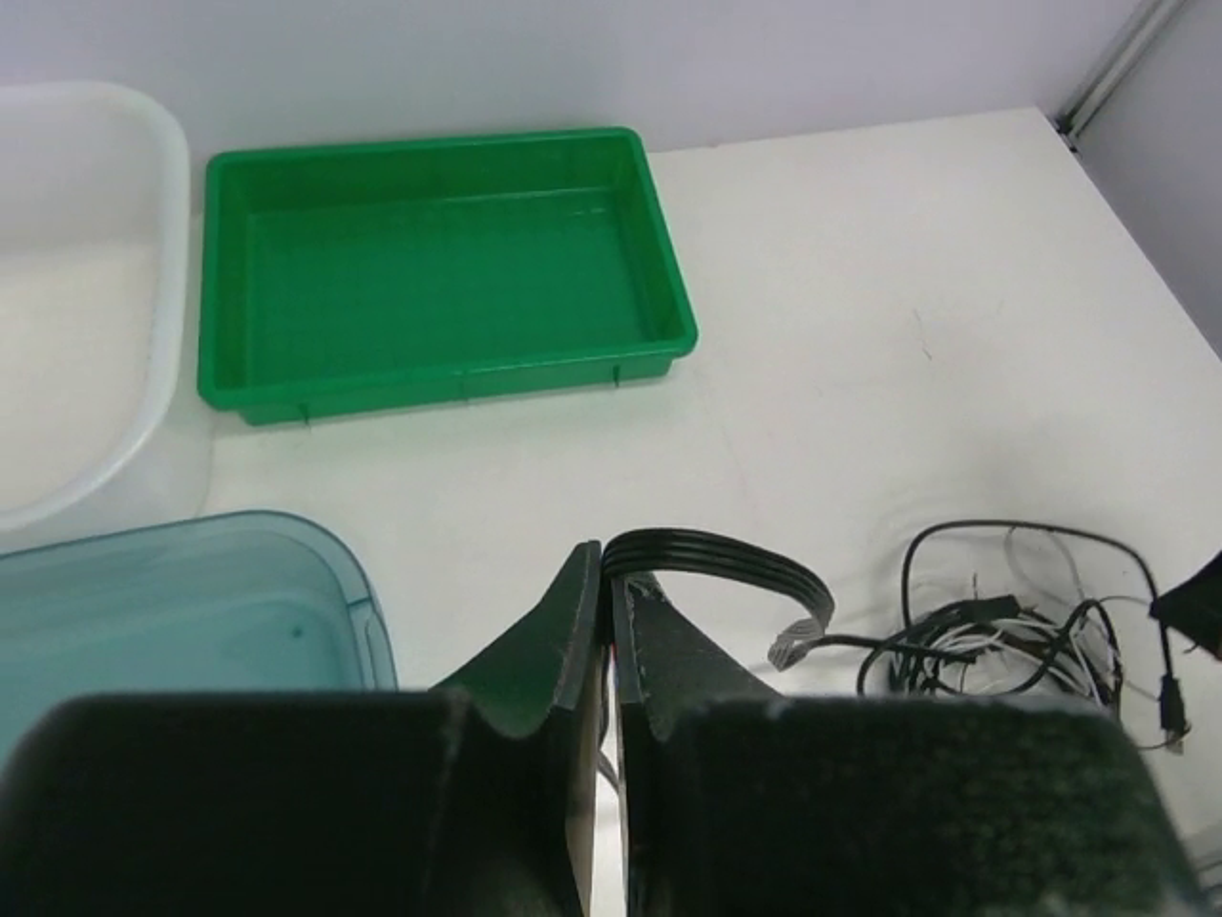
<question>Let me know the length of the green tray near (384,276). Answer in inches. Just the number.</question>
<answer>14.6</answer>
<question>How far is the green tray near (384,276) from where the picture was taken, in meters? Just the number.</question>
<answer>0.661</answer>
